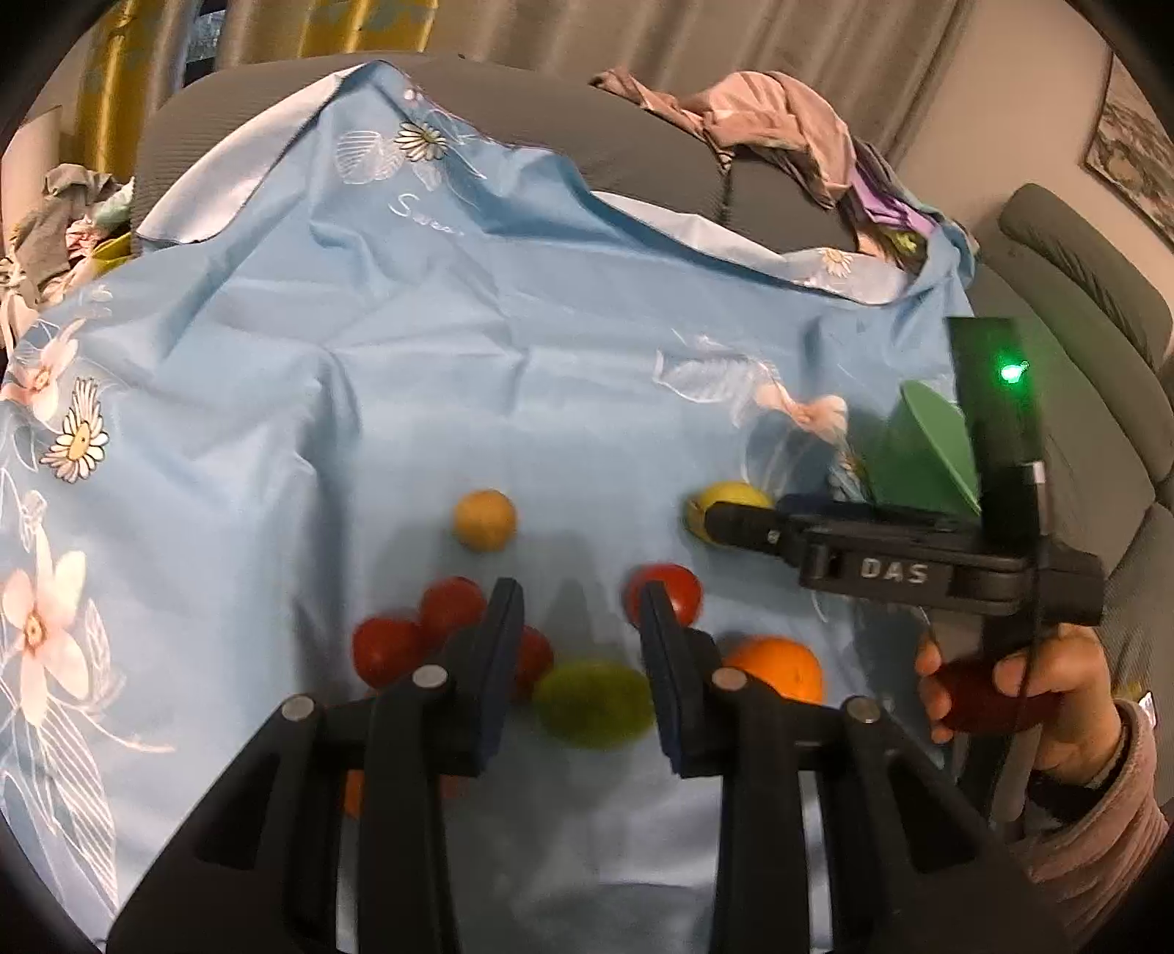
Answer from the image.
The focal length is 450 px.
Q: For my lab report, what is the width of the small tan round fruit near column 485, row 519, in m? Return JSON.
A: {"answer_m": 0.027}
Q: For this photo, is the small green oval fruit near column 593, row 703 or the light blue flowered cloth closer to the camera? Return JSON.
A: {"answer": "small green oval fruit"}
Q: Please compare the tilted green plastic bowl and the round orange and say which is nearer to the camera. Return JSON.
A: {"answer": "round orange"}
